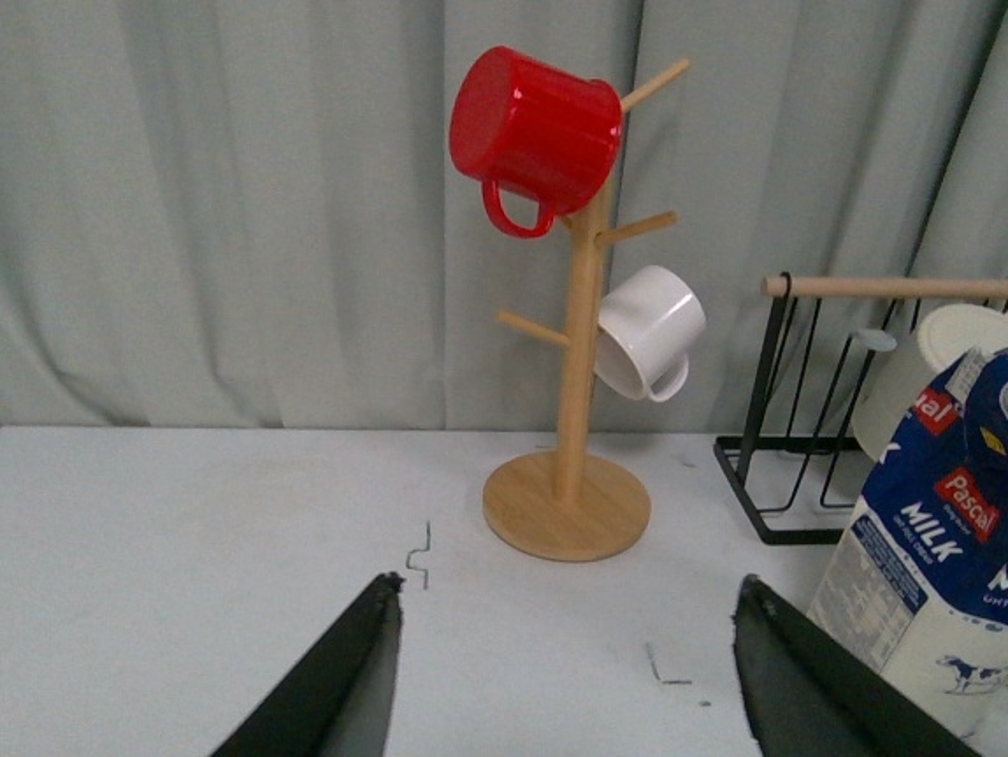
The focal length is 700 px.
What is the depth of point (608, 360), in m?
0.495
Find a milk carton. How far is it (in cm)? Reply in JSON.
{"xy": [936, 583], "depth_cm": 31.0}
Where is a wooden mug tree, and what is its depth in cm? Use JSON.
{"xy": [562, 504], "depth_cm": 51.9}
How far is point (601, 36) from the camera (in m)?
0.436
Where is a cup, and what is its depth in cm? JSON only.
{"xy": [652, 317], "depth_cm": 45.9}
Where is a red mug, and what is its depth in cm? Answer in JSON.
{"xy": [534, 127], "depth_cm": 34.3}
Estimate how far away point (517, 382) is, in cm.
58.7
